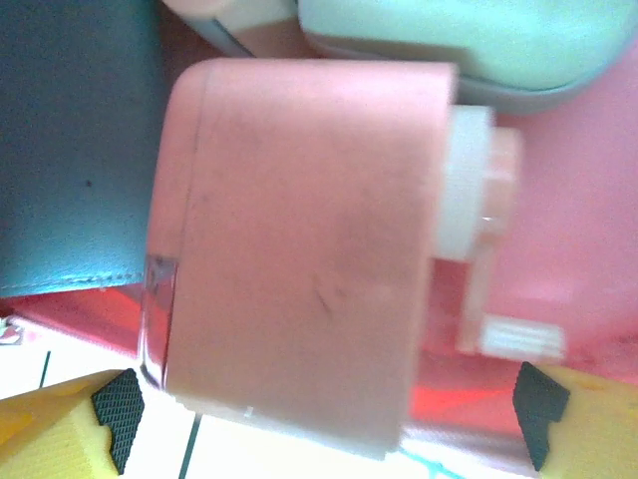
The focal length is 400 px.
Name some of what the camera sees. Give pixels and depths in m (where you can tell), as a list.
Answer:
- pink box [298,249]: 0.077 m
- mint case [469,39]

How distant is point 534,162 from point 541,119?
13 millimetres

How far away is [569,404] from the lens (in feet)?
0.242

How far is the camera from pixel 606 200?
122 millimetres

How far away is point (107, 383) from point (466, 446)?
0.116m

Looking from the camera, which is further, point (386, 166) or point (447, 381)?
point (447, 381)

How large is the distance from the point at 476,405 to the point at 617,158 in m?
0.091

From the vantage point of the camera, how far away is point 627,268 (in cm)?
12.3

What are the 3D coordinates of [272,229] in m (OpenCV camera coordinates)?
(-0.009, -0.003, 0.079)

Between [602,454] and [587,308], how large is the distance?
0.073 meters

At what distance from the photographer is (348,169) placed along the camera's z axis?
0.074 m

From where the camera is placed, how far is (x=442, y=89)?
0.071 meters

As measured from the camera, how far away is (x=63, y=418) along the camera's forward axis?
68 millimetres

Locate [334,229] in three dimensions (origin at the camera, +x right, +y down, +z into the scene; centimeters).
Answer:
(0.3, -0.3, 7.5)

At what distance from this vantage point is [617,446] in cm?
6.2

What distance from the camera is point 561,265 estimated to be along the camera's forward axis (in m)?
0.128

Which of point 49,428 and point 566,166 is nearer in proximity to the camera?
point 49,428
